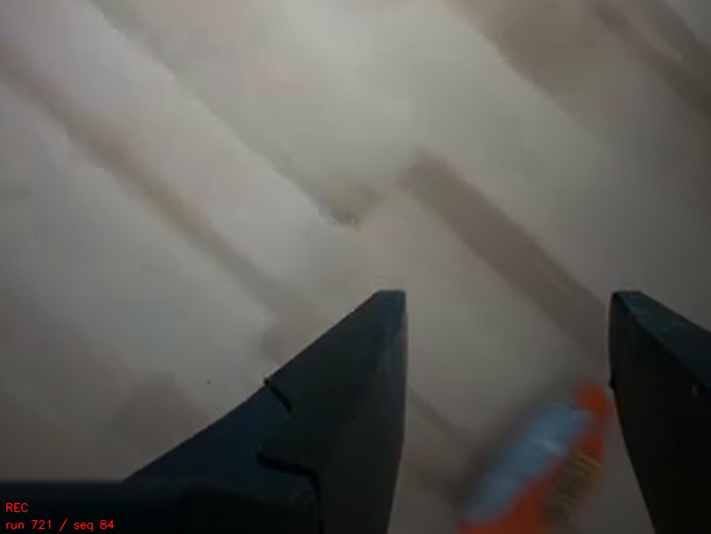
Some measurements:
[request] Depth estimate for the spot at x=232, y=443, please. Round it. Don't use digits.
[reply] three inches
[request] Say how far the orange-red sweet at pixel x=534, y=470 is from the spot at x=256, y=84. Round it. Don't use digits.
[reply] seven inches
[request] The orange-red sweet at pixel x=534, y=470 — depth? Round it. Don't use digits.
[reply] eleven inches
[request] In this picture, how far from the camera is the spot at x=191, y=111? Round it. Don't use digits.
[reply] eleven inches
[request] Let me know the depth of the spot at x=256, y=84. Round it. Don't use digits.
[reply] eleven inches
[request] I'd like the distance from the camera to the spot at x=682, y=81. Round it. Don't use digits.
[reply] ten inches
